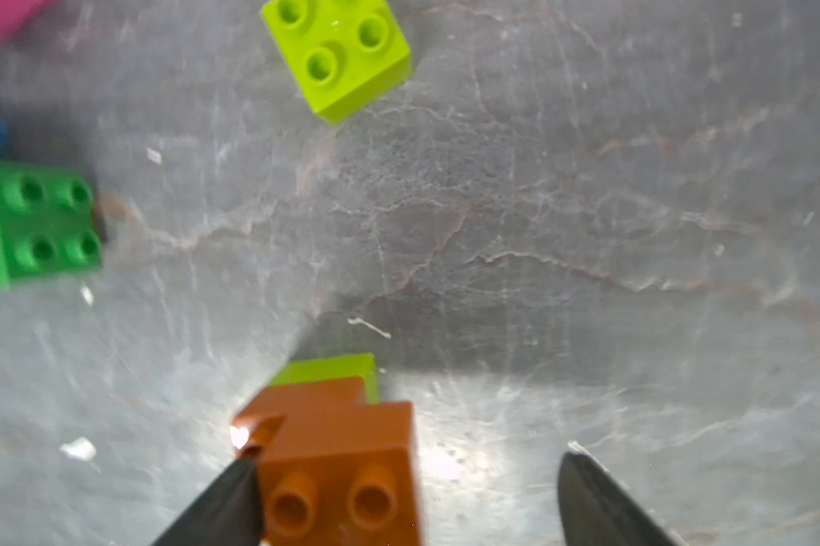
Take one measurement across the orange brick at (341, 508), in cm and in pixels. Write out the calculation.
Physical span ≈ 2.9 cm
Edge pixels: (264, 514), (416, 503)
Apparent span = sqrt((416 - 264)^2 + (514 - 503)^2) = 152 px
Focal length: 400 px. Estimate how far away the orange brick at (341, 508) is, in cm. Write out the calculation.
Depth = focal length * physical span / apparent span = 400 * 2.9 / 152 = 7.6 cm
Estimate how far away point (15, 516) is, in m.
0.152
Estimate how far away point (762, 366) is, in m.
0.132
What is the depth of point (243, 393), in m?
0.143
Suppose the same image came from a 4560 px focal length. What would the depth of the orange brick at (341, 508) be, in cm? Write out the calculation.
Depth = focal length * physical span / apparent span = 4560 * 2.9 / 152 = 87.0 cm
